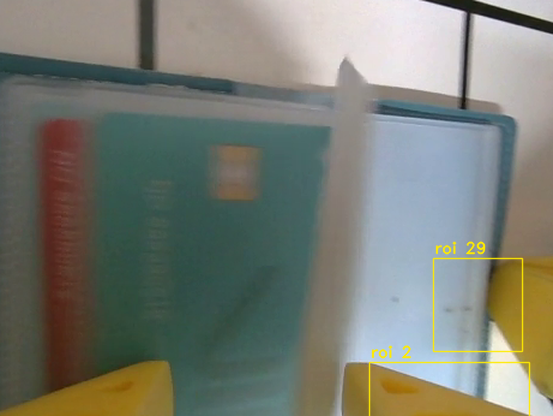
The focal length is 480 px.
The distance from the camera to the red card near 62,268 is 85 mm.
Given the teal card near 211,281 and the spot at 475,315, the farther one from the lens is the spot at 475,315.
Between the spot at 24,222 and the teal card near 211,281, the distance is 38 mm.
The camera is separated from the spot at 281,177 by 107 mm.
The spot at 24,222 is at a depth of 81 mm.
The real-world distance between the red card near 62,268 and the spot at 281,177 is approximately 49 mm.
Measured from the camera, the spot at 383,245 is 127 mm away.
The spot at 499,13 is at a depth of 154 mm.
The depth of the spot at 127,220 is 90 mm.
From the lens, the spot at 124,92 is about 88 mm away.
